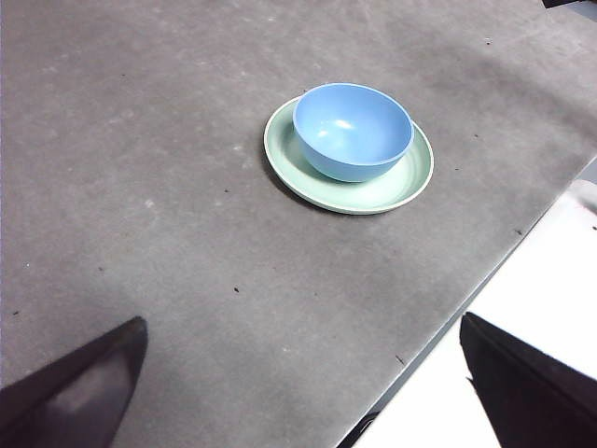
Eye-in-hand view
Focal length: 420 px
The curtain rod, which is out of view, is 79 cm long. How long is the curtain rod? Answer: 79 cm
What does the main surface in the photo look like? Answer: It is a flat, grey-brown surface with small dark specks.
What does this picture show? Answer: A blue bowl sits on a pale green plate on a grey surface, with dark gripper fingers at the bottom corners.
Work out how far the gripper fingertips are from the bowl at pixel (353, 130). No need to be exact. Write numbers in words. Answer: Four hundred thirty-five millimetres
